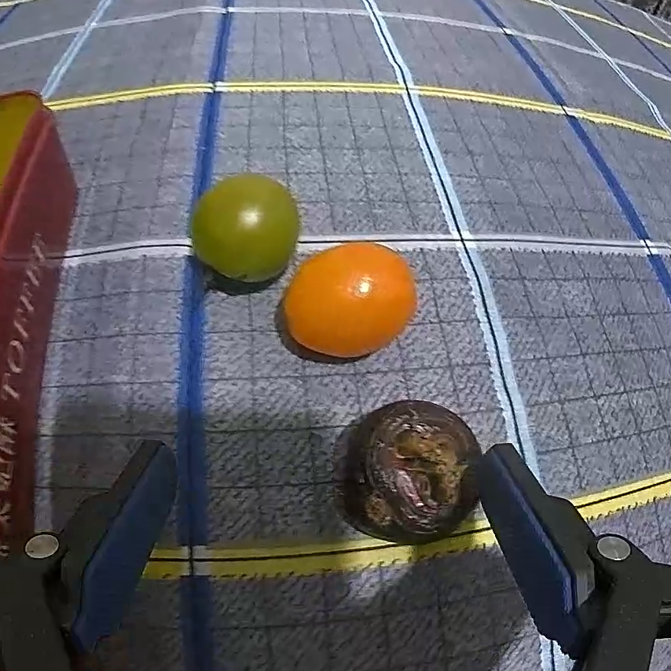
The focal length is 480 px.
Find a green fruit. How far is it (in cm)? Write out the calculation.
Location: (246, 228)
Endpoints: (193, 209), (297, 244)
Size in the image = sqrt((297 - 193)^2 + (244 - 209)^2) = 110 px
Physical size ≈ 3.5 cm
Depth = focal length * physical size / size in the image = 480 * 3.5 / 110 = 15.3 cm
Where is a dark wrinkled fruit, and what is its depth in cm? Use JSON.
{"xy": [415, 471], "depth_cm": 11.5}
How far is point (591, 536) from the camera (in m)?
0.074
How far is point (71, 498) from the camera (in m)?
0.123
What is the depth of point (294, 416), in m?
0.143
